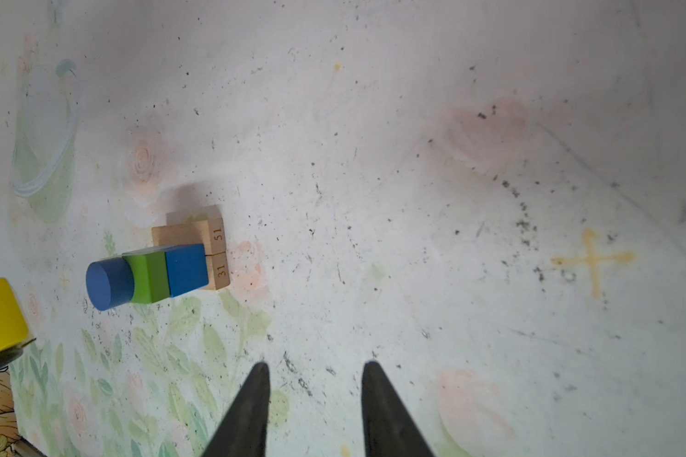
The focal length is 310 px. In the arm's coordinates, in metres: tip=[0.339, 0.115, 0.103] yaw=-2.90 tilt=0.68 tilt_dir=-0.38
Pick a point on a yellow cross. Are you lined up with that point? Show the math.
Yellow cross: pixel (589, 235)
Where the gripper would land, going straight down: (403, 287)
Gap right in the picture ≈ 0.076 m
Gap up in the picture ≈ 0.035 m
Picture right, in the arm's axes = (cos(yaw), sin(yaw)) = (cos(-2.90), sin(-2.90)) = (-0.971, -0.239)
Picture up, in the arm's axes = (-sin(yaw), cos(yaw)) = (0.239, -0.971)
Move = gap right × picture right + gap up × picture up = 0.076 × (-0.971, -0.239) + 0.035 × (0.239, -0.971) = (-0.065, -0.052) m
New position = tip + move = (0.339, 0.115) + (-0.065, -0.052) = (0.274, 0.063) m
Length of the move = √((-0.065)² + (-0.052)²) = 0.083 m
Lined up (within 0.02 m)? 0.083 ≥ 0.02, so no
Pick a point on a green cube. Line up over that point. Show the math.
Green cube: pixel (147, 262)
Where the gripper would land, going straight down: (403, 287)
Gap right in the picture ≈ -0.147 m
Gap up in the picture ≈ 0.006 m
Picture right, in the arm's axes = (cos(yaw), sin(yaw)) = (cos(-2.90), sin(-2.90)) = (-0.971, -0.239)
Picture up, in the arm's axes = (-sin(yaw), cos(yaw)) = (0.239, -0.971)
Move = gap right × picture right + gap up × picture up = -0.147 × (-0.971, -0.239) + 0.006 × (0.239, -0.971) = (0.144, 0.029) m
New position = tip + move = (0.339, 0.115) + (0.144, 0.029) = (0.483, 0.144) m
Length of the move = √(0.144² + 0.029²) = 0.147 m
Already lined up (within 0.02 m)? 0.147 ≥ 0.02, so no
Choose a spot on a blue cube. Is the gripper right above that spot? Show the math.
Blue cube: pixel (187, 262)
Where the gripper would land, going straight down: (403, 287)
Gap right in the picture ≈ -0.145 m
Gap up in the picture ≈ 0.000 m
Picture right, in the arm's axes = (cos(yaw), sin(yaw)) = (cos(-2.90), sin(-2.90)) = (-0.971, -0.239)
Picture up, in the arm's axes = (-sin(yaw), cos(yaw)) = (0.239, -0.971)
Move = gap right × picture right + gap up × picture up = -0.145 × (-0.971, -0.239) + 0.000 × (0.239, -0.971) = (0.141, 0.035) m
New position = tip + move = (0.339, 0.115) + (0.141, 0.035) = (0.480, 0.150) m
Length of the move = √(0.141² + 0.035²) = 0.145 m
Lined up (within 0.02 m)? 0.145 ≥ 0.02, so no
